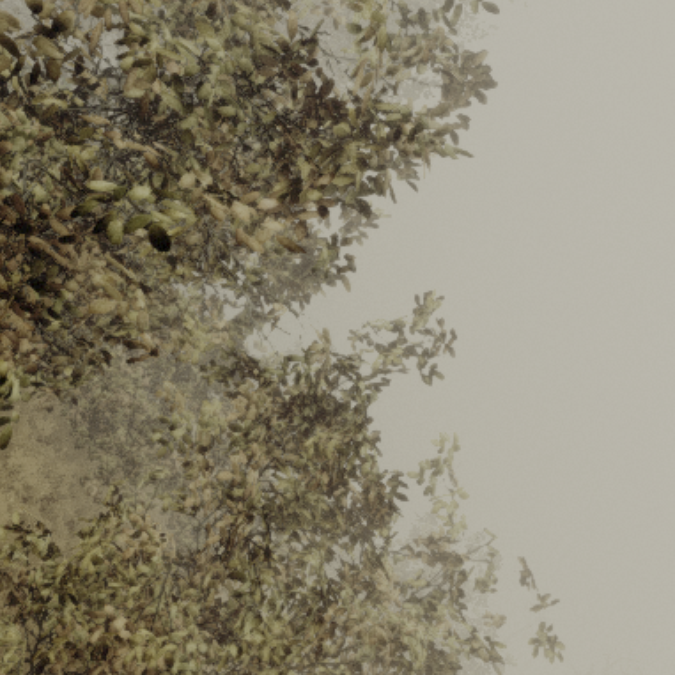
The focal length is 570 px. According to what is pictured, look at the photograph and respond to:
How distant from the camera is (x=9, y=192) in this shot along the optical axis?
3.80m

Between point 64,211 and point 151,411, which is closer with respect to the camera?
point 64,211

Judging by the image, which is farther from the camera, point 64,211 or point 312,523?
point 312,523

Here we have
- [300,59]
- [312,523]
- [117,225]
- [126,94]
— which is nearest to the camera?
[117,225]

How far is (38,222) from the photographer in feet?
13.5

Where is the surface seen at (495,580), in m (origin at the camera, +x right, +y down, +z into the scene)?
(1.87, 2.97, 7.53)

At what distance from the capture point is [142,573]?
17.2 ft

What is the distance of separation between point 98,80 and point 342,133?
2.20 metres

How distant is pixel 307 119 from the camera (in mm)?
3946

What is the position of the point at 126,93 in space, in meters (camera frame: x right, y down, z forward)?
(-1.57, -1.81, 3.92)

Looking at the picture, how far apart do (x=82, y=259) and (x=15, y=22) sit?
248 centimetres

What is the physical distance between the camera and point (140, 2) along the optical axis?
318 centimetres

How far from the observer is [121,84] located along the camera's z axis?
191 inches

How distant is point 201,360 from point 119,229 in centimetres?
903

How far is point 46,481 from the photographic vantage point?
942 centimetres

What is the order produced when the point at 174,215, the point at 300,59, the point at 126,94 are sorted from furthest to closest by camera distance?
the point at 126,94 → the point at 300,59 → the point at 174,215

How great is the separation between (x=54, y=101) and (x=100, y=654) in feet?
14.7

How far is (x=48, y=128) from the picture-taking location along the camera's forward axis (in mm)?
4629

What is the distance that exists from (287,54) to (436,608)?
5528 mm

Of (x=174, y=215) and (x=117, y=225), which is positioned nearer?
(x=117, y=225)

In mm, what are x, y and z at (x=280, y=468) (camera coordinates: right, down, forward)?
(-543, 1137, 5072)

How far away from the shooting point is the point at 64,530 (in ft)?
30.9

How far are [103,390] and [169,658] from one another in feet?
22.3
